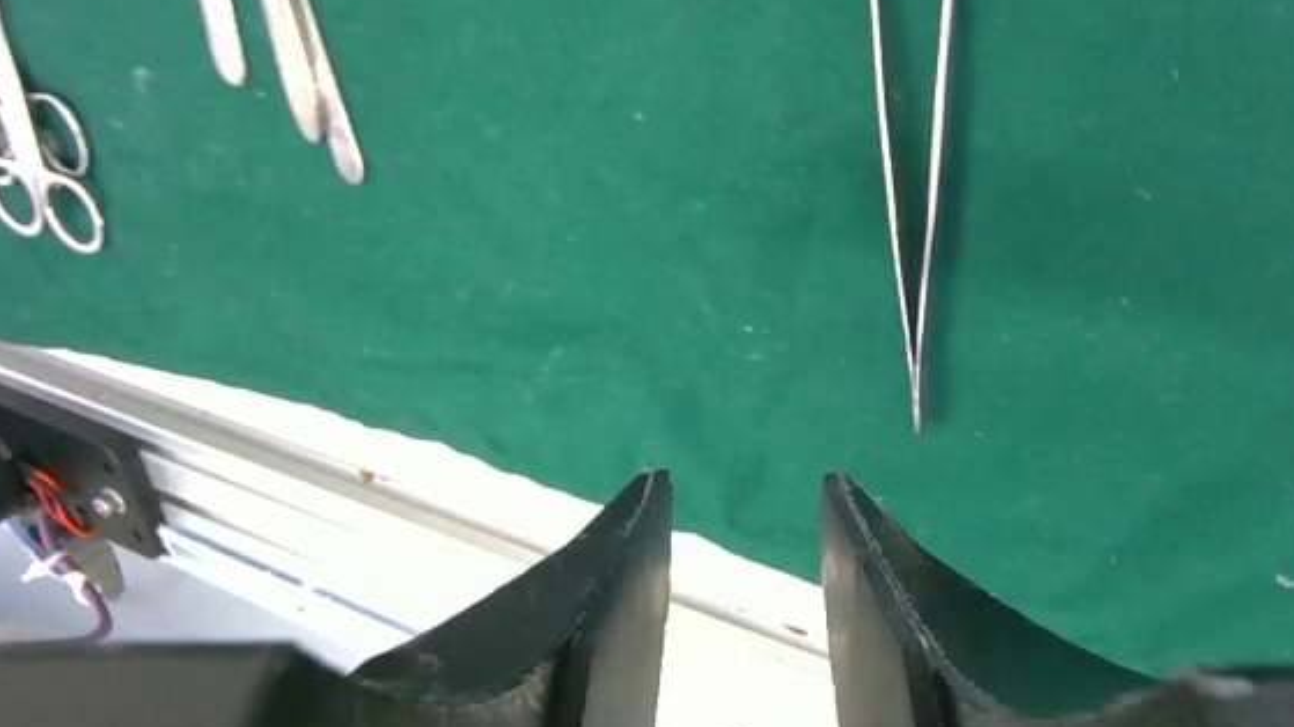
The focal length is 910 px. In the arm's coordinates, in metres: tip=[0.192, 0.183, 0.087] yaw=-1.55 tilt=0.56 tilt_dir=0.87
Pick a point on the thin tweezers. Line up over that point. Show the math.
Thin tweezers: at (938, 119)
Where the gripper would land: (886, 314)
Gap right in the picture: about 0.008 m
Gap up in the picture: about 0.046 m
Picture right, in the arm's axes = (cos(yaw), sin(yaw)) = (cos(-1.55), sin(-1.55)) = (0.021, -1.000)
Picture up, in the arm's axes = (-sin(yaw), cos(yaw)) = (1.000, 0.021)
Move = gap right * picture right + gap up * picture up = 0.008 * (0.021, -1.000) + 0.046 * (1.000, 0.021) = (0.046, -0.007) m
New position = tip + move = (0.192, 0.183) + (0.046, -0.007) = (0.238, 0.176) m
Distance to move = sqrt(0.046^2 + (-0.007)^2) = 0.047 m
Already lined up (within 0.02 m)? 0.047 >= 0.02, so no
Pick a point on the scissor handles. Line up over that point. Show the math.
Scissor handles: at (38, 186)
Where the gripper would land: (886, 314)
Gap right in the picture: about -0.305 m
Gap up in the picture: about -0.008 m (as if seen from straight overhead; perspective puts the point's pixel above the landing spot)
Picture right, in the arm's axes = (cos(yaw), sin(yaw)) = (cos(-1.55), sin(-1.55)) = (0.021, -1.000)
Picture up, in the arm's axes = (-sin(yaw), cos(yaw)) = (1.000, 0.021)
Move = gap right * picture right + gap up * picture up = -0.305 * (0.021, -1.000) + (-0.008) * (1.000, 0.021) = (-0.014, 0.305) m
New position = tip + move = (0.192, 0.183) + (-0.014, 0.305) = (0.178, 0.488) m
Distance to move = sqrt((-0.014)^2 + 0.305^2) = 0.305 m
Already lined up (within 0.02 m)? 0.305 >= 0.02, so no
